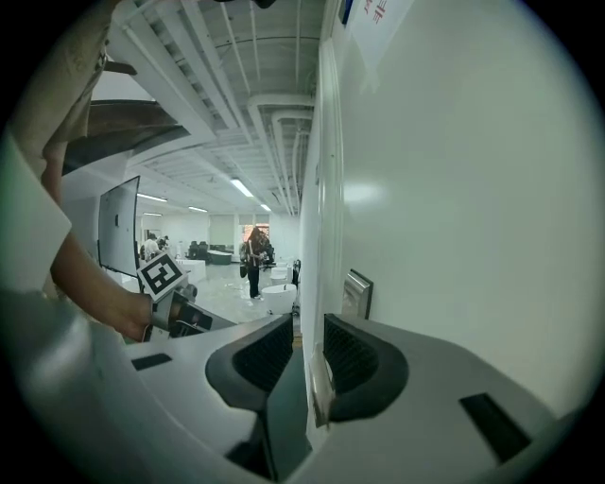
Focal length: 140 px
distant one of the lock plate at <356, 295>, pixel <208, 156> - pixel <208, 156>
